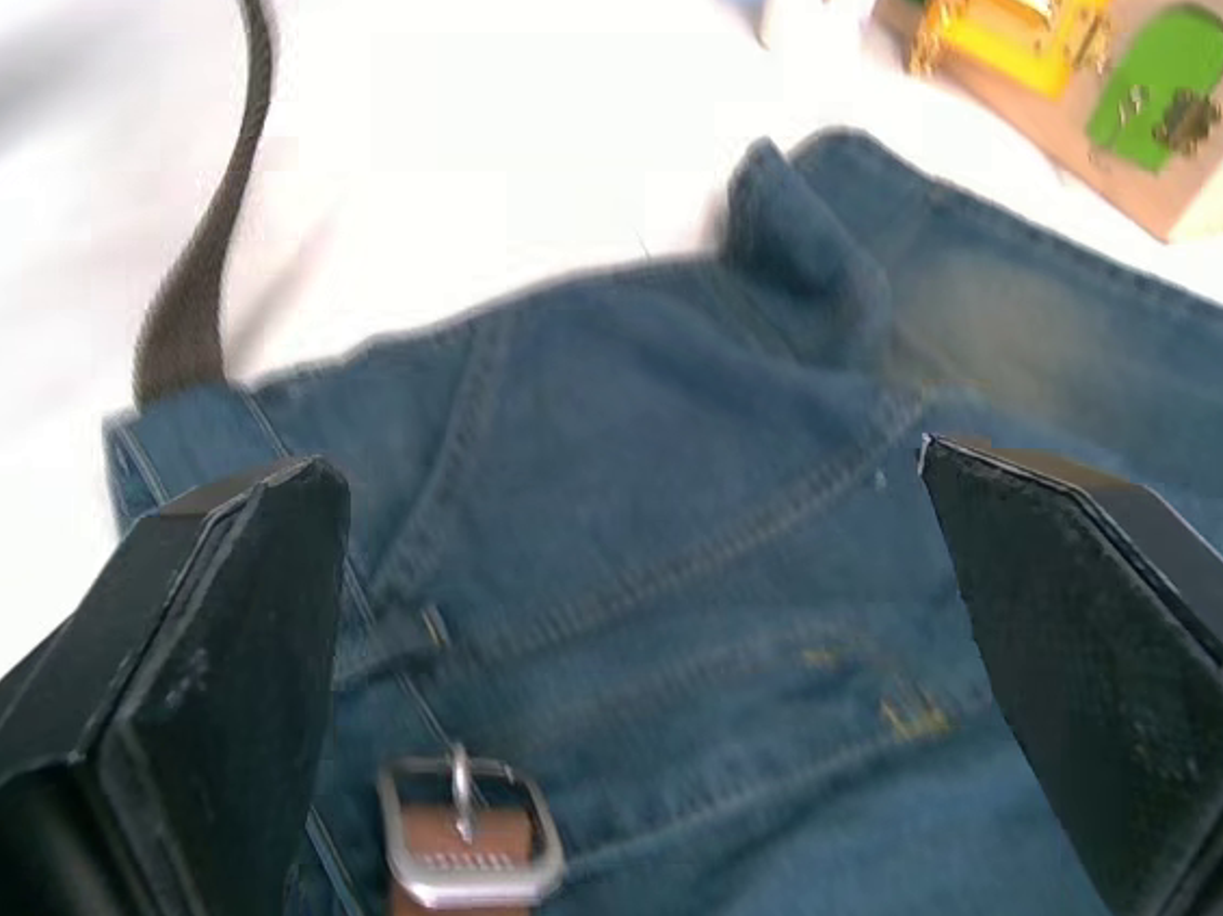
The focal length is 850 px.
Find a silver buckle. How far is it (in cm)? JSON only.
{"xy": [438, 888], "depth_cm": 16.0}
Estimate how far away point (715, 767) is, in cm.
19.9
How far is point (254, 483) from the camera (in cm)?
8.0
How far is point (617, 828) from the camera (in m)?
0.189
